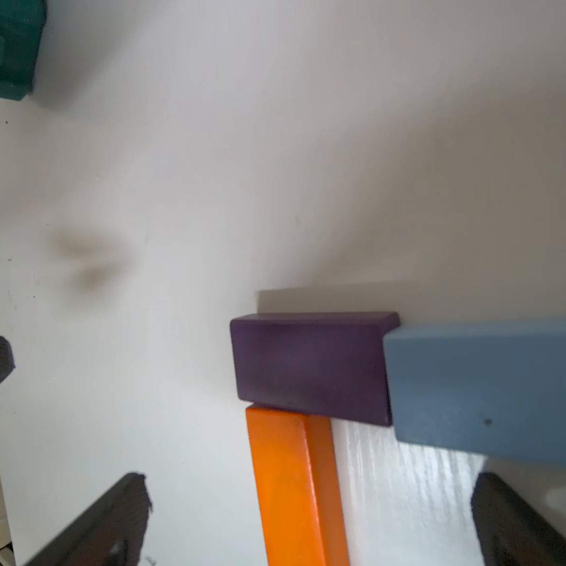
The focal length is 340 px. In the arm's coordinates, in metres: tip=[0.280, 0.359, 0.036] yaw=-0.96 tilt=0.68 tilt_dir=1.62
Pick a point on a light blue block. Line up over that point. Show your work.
Light blue block: at (547, 394)
Spot straight below the gripper: (356, 448)
Offset right in the image: about 0.052 m
Offset up in the image: about 0.034 m
Image right, in the arm's axes = (cos(yaw), sin(yaw)) = (cos(-0.96), sin(-0.96)) = (0.574, -0.819)
Image up, in the arm's axes = (-sin(yaw), cos(yaw)) = (0.819, 0.574)
Move = offset right * image right + offset up * image up = 0.052 * (0.574, -0.819) + 0.034 * (0.819, 0.574) = (0.058, -0.023) m
Goal = tip + move = (0.280, 0.359) + (0.058, -0.023) = (0.338, 0.336) m
Length of the move = sqrt(0.058^2 + (-0.023)^2) = 0.062 m
Already lined up (within 0.02 m)? 0.062 >= 0.02, so no
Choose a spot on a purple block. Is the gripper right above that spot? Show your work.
Purple block: at (311, 367)
Spot straight below the gripper: (356, 448)
Offset right in the image: about -0.010 m
Offset up in the image: about 0.029 m
Image right, in the arm's axes = (cos(yaw), sin(yaw)) = (cos(-0.96), sin(-0.96)) = (0.574, -0.819)
Image up, in the arm's axes = (-sin(yaw), cos(yaw)) = (0.819, 0.574)
Move = offset right * image right + offset up * image up = -0.010 * (0.574, -0.819) + 0.029 * (0.819, 0.574) = (0.018, 0.025) m
Goal = tip + move = (0.280, 0.359) + (0.018, 0.025) = (0.298, 0.384) m
Length of the move = sqrt(0.018^2 + 0.025^2) = 0.031 m
Lined up (within 0.02 m)? 0.031 >= 0.02, so no
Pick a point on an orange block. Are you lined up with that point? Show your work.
Orange block: at (299, 505)
Spot straight below the gripper: (356, 448)
Offset right in the image: about -0.017 m
Offset up in the image: about -0.021 m
Image right, in the arm's axes = (cos(yaw), sin(yaw)) = (cos(-0.96), sin(-0.96)) = (0.574, -0.819)
Image up, in the arm's axes = (-sin(yaw), cos(yaw)) = (0.819, 0.574)
Move = offset right * image right + offset up * image up = -0.017 * (0.574, -0.819) + (-0.021) * (0.819, 0.574) = (-0.027, 0.002) m
Goal = tip + move = (0.280, 0.359) + (-0.027, 0.002) = (0.253, 0.361) m
Length of the move = sqrt((-0.027)^2 + 0.002^2) = 0.027 m
Lined up (within 0.02 m)? 0.027 >= 0.02, so no
